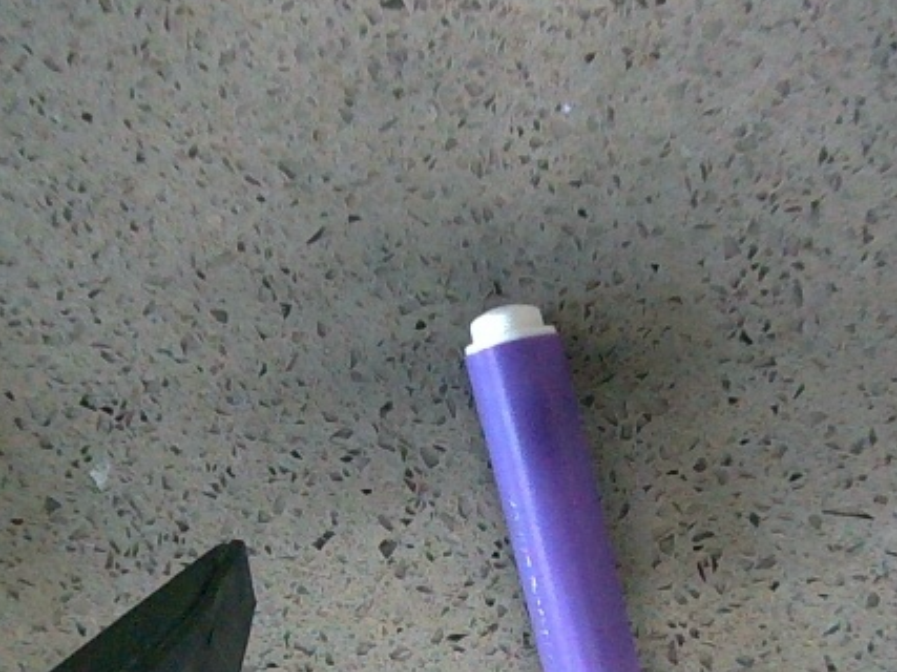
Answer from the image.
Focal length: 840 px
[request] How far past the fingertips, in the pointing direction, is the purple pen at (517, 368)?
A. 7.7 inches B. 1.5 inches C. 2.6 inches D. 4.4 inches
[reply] B.
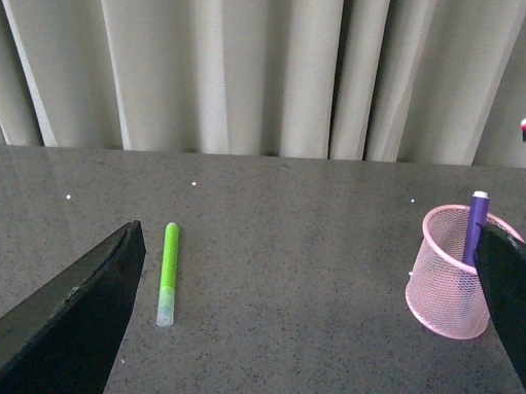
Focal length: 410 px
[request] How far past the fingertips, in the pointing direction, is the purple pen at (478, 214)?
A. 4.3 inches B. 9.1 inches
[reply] B.
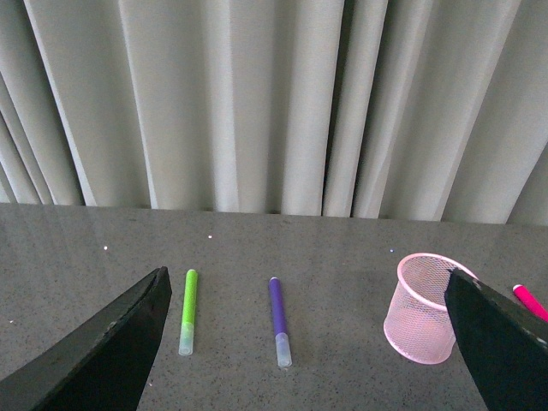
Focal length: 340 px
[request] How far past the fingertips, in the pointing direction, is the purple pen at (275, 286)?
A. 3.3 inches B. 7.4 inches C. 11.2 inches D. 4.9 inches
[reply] C.
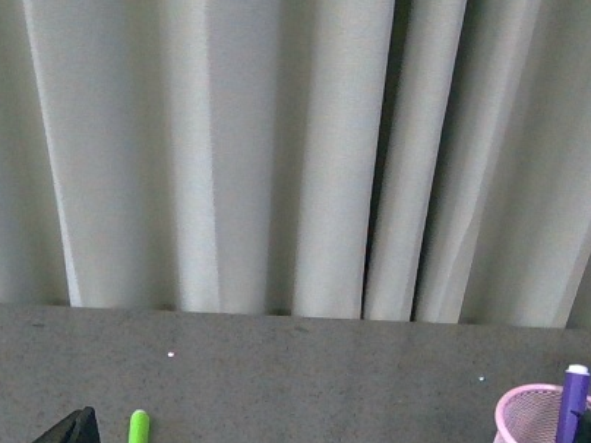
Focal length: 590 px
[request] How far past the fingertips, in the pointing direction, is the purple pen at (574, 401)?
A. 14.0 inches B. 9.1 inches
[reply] B.
